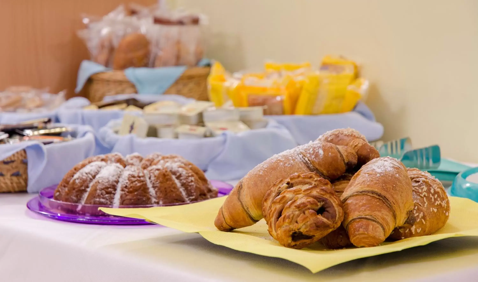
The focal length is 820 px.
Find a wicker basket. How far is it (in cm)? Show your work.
Location: (125, 87)
Edges: (85, 86), (206, 83)
Size in the image = √((206 - 85)² + (86 - 83)²) = 121 px
True size ≈ 30.7 cm
Depth = focal length · true size / size in the image = 820 · 30.7 / 121 = 208.0 cm
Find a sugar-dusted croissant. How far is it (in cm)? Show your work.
Location: (276, 170)
Edges: (214, 221), (347, 146)
Size in the image = √((347 - 214)² + (221 - 146)²) = 153 px
True size ≈ 15.8 cm
Depth = focal length · true size / size in the image = 820 · 15.8 / 153 = 84.7 cm
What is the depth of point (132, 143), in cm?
132.4
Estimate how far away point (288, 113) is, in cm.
162.4
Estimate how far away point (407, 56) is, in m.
1.66
